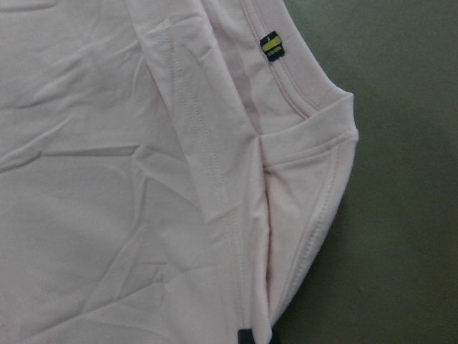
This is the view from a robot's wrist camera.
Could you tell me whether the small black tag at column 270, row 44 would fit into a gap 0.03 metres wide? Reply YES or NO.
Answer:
YES.
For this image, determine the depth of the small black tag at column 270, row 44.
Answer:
It's about 20.7 centimetres away.
